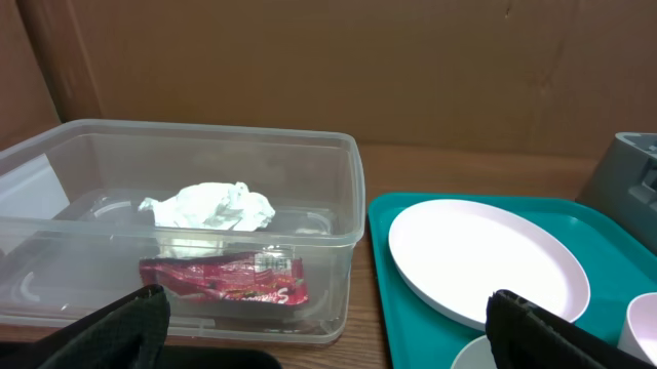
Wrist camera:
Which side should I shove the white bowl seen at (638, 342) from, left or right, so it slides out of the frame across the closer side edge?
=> Left
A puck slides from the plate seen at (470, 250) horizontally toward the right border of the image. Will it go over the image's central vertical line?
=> No
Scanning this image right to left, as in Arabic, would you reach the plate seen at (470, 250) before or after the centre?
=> Before
